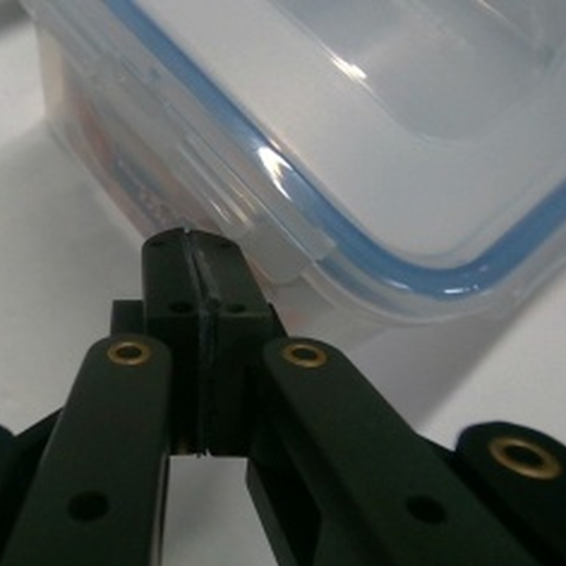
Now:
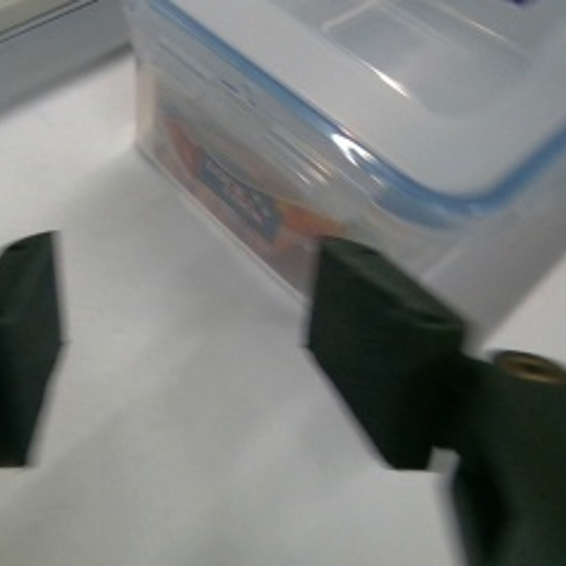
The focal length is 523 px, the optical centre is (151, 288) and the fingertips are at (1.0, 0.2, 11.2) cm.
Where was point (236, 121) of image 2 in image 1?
[141, 118]
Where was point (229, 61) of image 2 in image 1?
[135, 30]
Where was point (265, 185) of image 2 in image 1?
[182, 206]
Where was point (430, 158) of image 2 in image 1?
[396, 199]
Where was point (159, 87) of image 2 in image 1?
[62, 54]
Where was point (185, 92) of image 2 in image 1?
[79, 69]
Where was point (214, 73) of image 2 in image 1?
[115, 47]
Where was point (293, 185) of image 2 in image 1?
[211, 219]
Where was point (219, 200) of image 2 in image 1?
[135, 206]
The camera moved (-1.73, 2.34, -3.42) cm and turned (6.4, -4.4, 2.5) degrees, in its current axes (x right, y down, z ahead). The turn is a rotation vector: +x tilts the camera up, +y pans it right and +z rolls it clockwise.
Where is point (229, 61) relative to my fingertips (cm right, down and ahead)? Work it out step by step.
Match in image 1: (135, 30)
Lens distortion: small
Without the rotation = (135, 30) rotated by (-6.4, 4.4, -2.5) degrees = (166, 99)
Shift in x = 166 - 229 = -63 px
Pixels from centre = 166 - 151 = 15 px
Depth = (focal length * move right - pixels from centre * move ahead) / shift = (523 * (-1.73) - 15 * (-3.42)) / (-63) = (-904.79 - (-51.3)) / (-63) = -853.49 / (-63) = 13.5 cm
Right of the camera = (x - centre x) * depth / focal length = (229 - 151) * 13.5 / 523 = 2.0 cm
Down from the camera = (y - centre y) * depth / focal length = (61 - 288) * 13.5 / 523 = -5.9 cm
Offset = (right, down, depth) - fingertips = (2.0, -5.9, 13.5) - (1.0, 0.2, 11.2) = (1.0, -6.1, 2.3) cm
Between the fingers? no
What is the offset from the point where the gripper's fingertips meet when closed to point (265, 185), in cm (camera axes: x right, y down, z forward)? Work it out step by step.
Match in image 1: (182, 206)
Lens distortion: small
Without the rotation = (182, 206) rotated by (-6.4, 4.4, -2.5) degrees = (220, 263)
Shift in y = 263 - 185 = 78 px
Pixels from centre = 263 - 288 = -25 px
Depth = (focal length * move down - pixels from centre * move ahead) / shift = (523 * 2.34 - (-25) * (-3.42)) / 78 = (1223.82 - 85.5) / 78 = 1138.32 / 78 = 14.6 cm
Right of the camera = (x - centre x) * depth / focal length = (265 - 151) * 14.6 / 523 = 3.2 cm
Down from the camera = (y - centre y) * depth / focal length = (185 - 288) * 14.6 / 523 = -2.9 cm
Offset = (right, down, depth) - fingertips = (3.2, -2.9, 14.6) - (1.0, 0.2, 11.2) = (2.2, -3.1, 3.4) cm
Between the fingers? no
